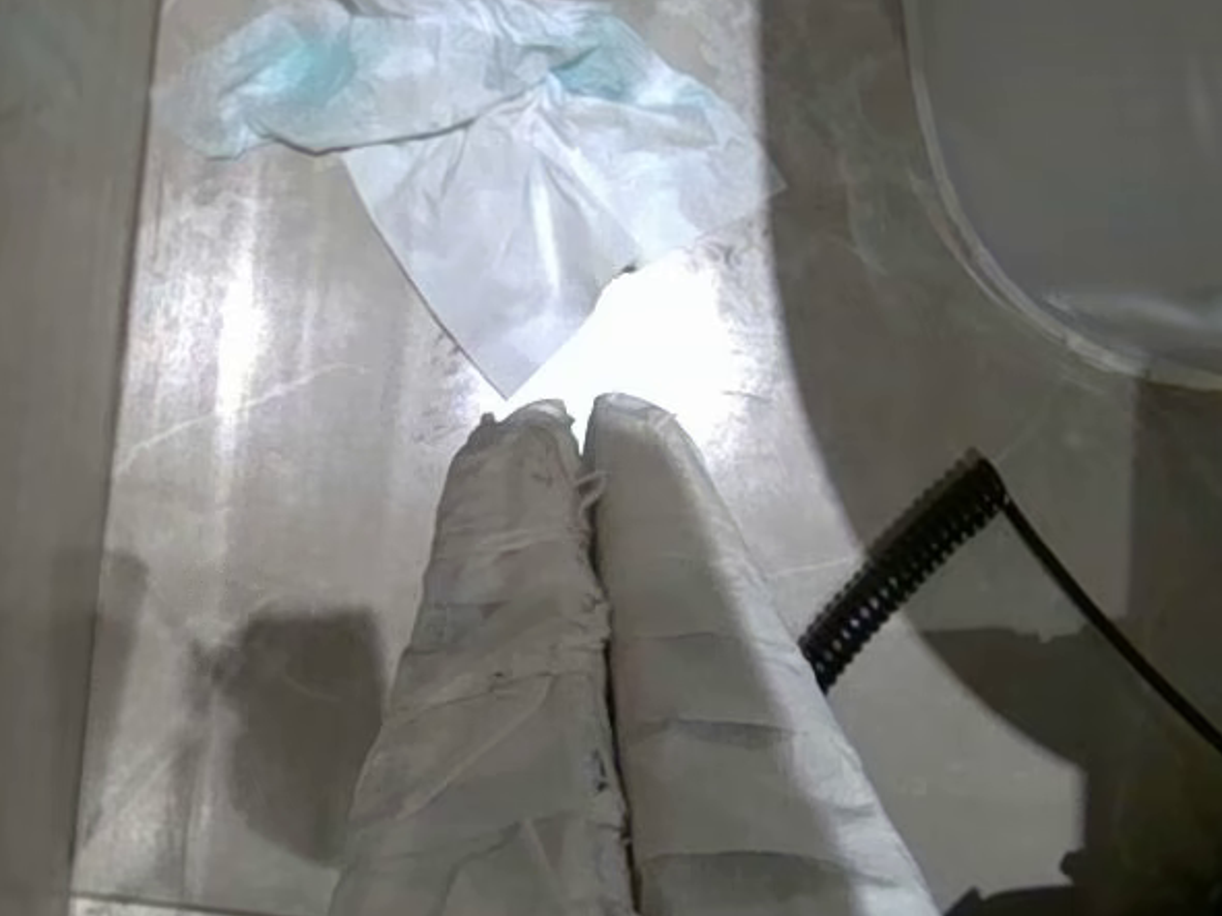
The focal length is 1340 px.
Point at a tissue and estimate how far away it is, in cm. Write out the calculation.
Pixel: (553, 160)
Opposite edges: (387, 243), (578, 2)
Apparent span = √((578 - 387)² + (243 - 2)²) = 308 px
Physical span ≈ 13.9 cm
Depth = focal length × physical span / apparent span = 1340 × 13.9 / 308 = 60.5 cm
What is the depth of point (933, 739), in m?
0.614
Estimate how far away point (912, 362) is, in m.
0.614
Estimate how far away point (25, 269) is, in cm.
48.9
